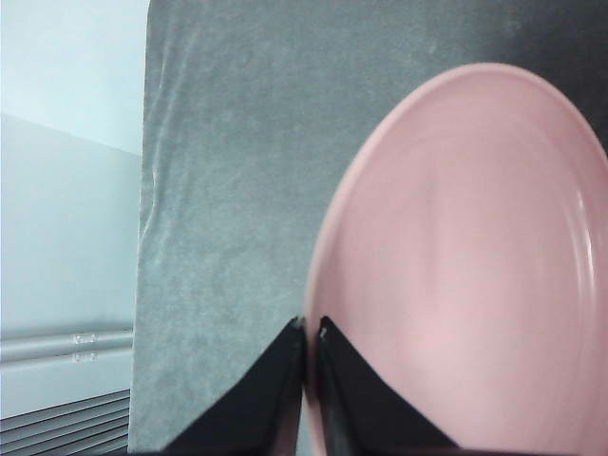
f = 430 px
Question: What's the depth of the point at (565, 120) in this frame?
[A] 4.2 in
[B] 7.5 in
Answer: B

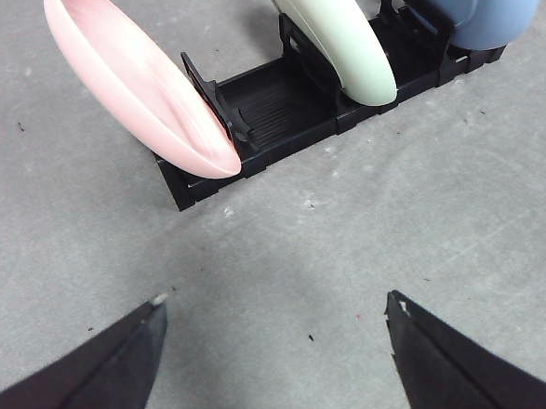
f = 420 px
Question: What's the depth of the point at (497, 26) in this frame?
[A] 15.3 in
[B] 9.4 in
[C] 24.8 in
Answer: A

